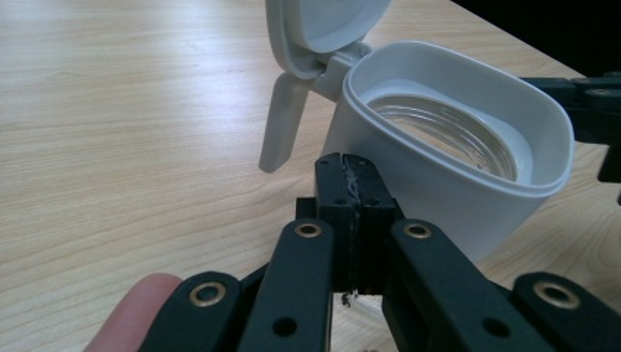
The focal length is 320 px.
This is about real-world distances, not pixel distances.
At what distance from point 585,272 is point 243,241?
21.4cm

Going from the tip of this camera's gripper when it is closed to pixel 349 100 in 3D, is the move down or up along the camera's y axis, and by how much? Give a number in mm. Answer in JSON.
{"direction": "up", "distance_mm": 25}

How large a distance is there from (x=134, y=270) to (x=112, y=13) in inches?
11.68

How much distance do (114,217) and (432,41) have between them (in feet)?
1.395

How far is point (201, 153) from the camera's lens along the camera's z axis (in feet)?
0.696

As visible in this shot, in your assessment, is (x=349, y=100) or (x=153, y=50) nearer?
(x=349, y=100)

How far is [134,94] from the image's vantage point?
242 millimetres

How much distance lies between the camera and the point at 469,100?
13.3cm

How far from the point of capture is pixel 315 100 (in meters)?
0.278

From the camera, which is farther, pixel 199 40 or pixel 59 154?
pixel 199 40

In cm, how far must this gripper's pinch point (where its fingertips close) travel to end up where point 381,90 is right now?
4.6

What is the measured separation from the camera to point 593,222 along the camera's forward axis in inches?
9.19

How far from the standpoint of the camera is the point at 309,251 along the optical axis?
66 mm

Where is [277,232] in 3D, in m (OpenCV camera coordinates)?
(-0.019, 0.032, 0.180)

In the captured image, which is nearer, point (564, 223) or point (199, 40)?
point (564, 223)

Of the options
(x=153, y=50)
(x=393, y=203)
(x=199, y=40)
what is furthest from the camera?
(x=199, y=40)

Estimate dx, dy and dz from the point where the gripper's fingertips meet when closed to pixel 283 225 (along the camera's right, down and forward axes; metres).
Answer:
(-0.026, 0.026, 0.073)

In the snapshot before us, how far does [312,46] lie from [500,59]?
0.409 metres

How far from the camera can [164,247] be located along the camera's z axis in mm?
163

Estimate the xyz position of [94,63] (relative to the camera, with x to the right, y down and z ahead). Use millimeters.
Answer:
(-178, -93, 260)

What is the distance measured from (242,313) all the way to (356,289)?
36 millimetres

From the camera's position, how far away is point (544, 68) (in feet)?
1.426

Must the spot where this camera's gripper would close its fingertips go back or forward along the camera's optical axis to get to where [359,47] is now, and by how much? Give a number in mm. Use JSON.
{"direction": "forward", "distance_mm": 23}

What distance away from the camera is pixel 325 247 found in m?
0.068

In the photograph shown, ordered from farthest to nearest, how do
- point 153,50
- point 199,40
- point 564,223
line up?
point 199,40, point 153,50, point 564,223

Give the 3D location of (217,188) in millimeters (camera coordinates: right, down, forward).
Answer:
(-57, 7, 195)
